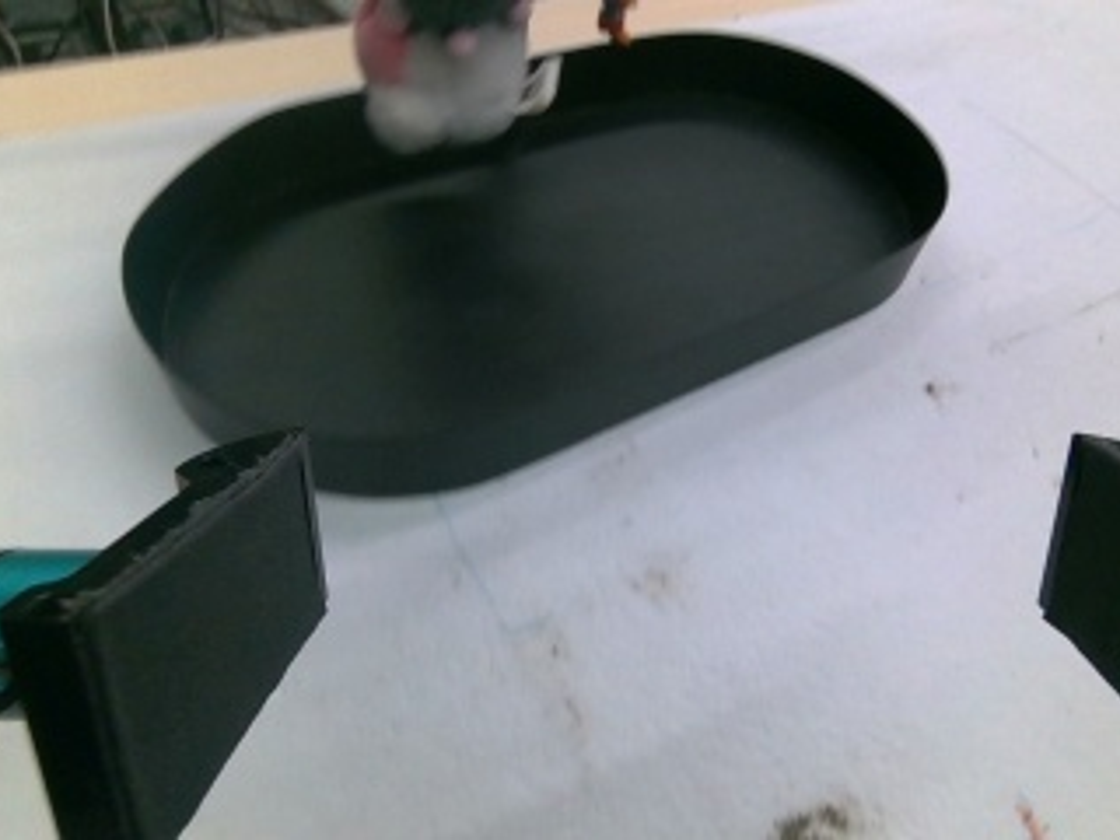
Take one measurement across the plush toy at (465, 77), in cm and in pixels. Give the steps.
Actual span: about 5.2 cm
Edge pixels: (365, 77), (526, 77)
Span in the image = 526 - 365 = 161 px
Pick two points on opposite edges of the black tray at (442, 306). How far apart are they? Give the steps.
Actual span: about 29.6 cm
Edge pixels: (153, 346), (942, 170)
Span in the image = sqrt((942 - 153)^2 + (346 - 170)^2) = 808 px
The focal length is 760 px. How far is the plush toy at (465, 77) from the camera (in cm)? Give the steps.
Depth = focal length * actual span / span in the image = 760 * 5.2 / 161 = 24.5 cm
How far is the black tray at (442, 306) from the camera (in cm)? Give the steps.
Depth = focal length * actual span / span in the image = 760 * 29.6 / 808 = 27.8 cm
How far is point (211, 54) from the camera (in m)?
0.364
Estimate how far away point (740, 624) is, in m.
0.202
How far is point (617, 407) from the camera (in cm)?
22.9
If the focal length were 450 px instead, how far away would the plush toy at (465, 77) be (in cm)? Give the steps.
Depth = focal length * actual span / span in the image = 450 * 5.2 / 161 = 14.5 cm
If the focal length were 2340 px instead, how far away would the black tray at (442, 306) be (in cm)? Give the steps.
Depth = focal length * actual span / span in the image = 2340 * 29.6 / 808 = 85.7 cm
